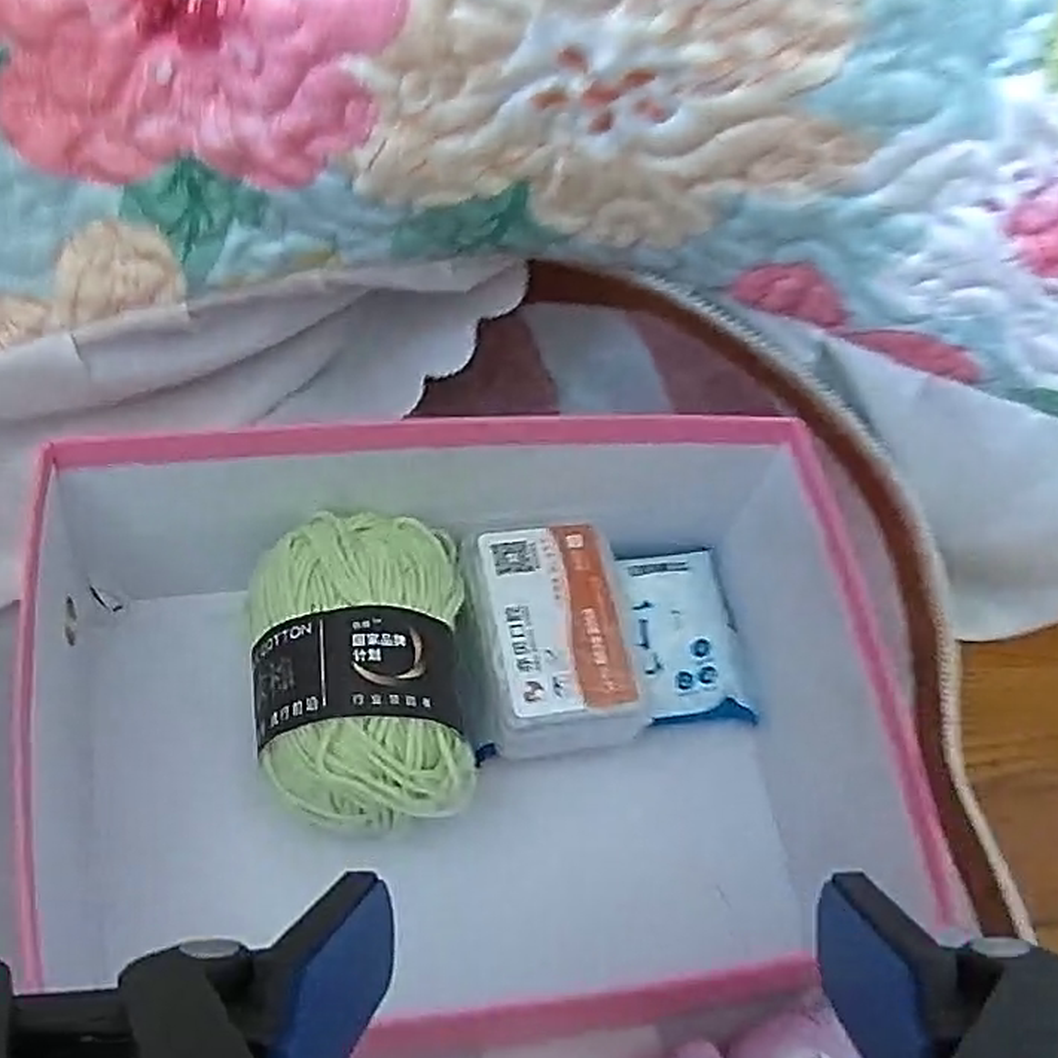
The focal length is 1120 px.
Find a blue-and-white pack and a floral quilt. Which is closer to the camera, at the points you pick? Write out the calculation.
Blue-and-white pack: pixel (689, 665), depth: about 45.0 cm
Floral quilt: pixel (436, 48), depth: about 27.5 cm
Depths: 27.5 < 45.0
Answer: floral quilt
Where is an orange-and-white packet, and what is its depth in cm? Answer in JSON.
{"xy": [563, 658], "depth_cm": 40.5}
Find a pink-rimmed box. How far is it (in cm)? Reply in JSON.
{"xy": [421, 1030], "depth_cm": 29.6}
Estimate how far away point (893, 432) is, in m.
0.425
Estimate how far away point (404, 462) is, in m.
0.387
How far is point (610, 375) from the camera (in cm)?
47.9
